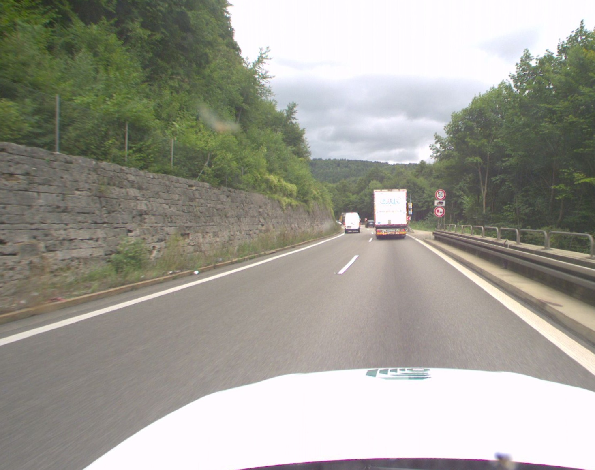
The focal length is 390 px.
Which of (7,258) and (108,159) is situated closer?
(7,258)

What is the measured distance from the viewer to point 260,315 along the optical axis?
689 cm

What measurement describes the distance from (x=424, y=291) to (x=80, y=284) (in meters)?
7.41

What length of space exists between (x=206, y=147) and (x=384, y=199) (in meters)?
14.5

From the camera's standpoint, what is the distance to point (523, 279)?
7.80 meters

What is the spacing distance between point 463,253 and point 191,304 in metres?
10.3

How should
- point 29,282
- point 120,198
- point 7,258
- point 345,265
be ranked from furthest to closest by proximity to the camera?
point 345,265
point 120,198
point 7,258
point 29,282

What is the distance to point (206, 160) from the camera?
19104 mm

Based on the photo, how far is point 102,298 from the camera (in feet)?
31.3

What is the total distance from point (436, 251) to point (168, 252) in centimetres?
1119

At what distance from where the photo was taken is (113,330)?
6.66 m

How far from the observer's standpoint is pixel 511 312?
5784 millimetres

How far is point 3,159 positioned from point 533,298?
34.8ft

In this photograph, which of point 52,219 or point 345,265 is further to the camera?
point 345,265

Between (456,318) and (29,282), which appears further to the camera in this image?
(29,282)

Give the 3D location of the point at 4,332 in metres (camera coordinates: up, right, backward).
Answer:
(-1.40, -4.11, -7.09)

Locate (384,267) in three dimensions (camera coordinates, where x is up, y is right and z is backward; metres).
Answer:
(-1.05, 2.90, -12.55)

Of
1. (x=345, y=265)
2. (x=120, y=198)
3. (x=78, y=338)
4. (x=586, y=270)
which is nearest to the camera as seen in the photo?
(x=586, y=270)

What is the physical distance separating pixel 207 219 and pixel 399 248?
31.1 feet

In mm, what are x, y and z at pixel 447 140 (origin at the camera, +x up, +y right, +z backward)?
(7052, 11353, -27600)

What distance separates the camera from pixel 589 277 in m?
5.21

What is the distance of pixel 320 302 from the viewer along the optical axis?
7.60m

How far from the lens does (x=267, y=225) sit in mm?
24499
